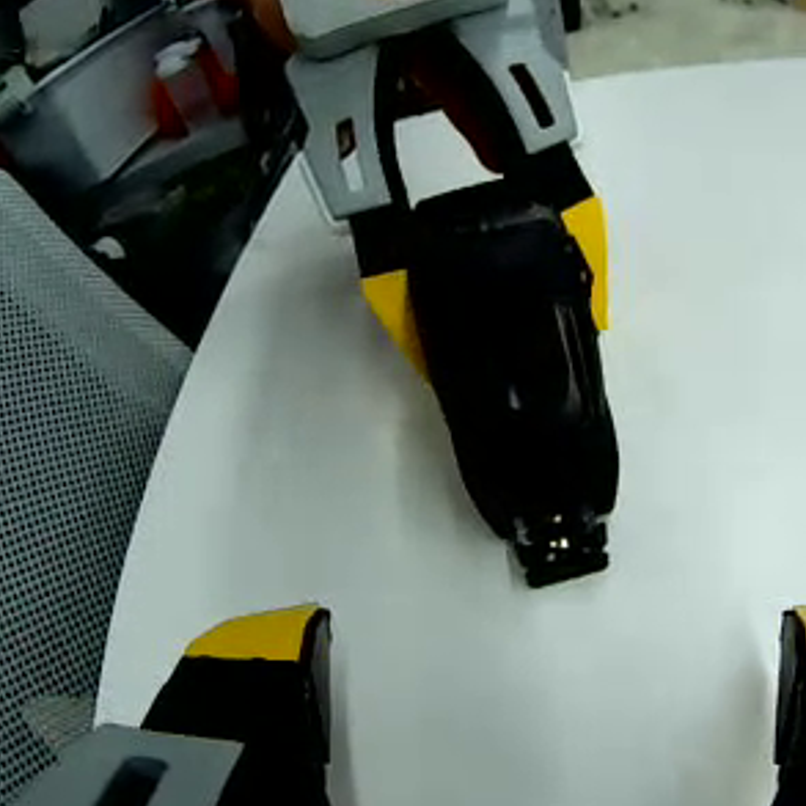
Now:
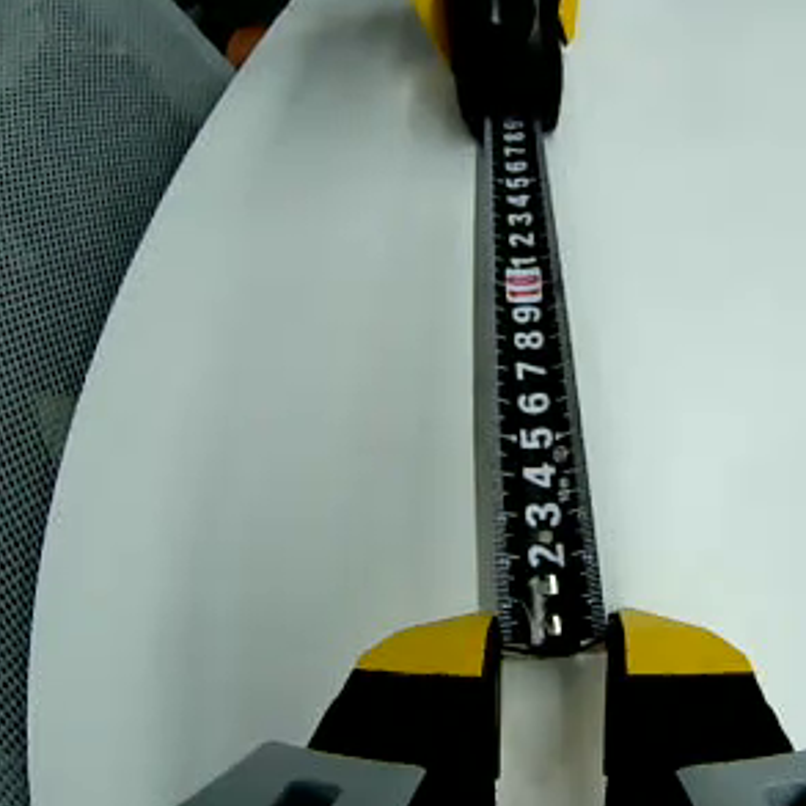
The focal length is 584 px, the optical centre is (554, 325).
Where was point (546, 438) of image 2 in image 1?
out of view
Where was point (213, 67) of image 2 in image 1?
[162, 352]
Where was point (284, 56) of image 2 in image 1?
[242, 341]
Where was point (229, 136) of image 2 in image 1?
[186, 480]
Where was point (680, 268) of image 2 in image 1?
hidden
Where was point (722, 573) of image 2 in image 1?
out of view
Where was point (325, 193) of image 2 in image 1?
hidden
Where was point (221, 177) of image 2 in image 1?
[184, 553]
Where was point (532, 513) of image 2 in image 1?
out of view
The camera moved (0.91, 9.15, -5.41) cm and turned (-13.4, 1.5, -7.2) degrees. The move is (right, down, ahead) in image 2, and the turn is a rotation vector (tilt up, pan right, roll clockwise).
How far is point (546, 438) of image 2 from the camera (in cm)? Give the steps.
In image 1: out of view, so can't triangulate
Estimated depth ≈ 14.0 cm
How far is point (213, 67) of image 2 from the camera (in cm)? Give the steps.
In image 1: (162, 352)
Lens distortion: too large to triangulate
Estimated depth ≈ 30.7 cm
